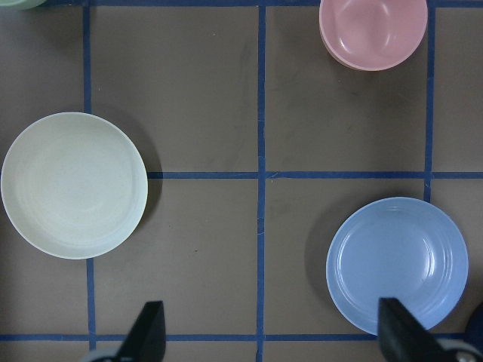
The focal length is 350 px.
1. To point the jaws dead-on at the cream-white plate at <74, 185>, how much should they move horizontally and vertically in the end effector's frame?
Left by 9.9 inches and up by 0.6 inches
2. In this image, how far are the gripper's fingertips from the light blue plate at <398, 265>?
Approximately 16.3 inches
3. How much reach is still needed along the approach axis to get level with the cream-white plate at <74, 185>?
Approximately 13.3 inches
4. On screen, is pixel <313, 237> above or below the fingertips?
Above
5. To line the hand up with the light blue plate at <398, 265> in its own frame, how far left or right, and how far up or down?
Right by 8.4 inches and down by 4.1 inches
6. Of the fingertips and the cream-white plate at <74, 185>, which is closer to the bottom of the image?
The fingertips
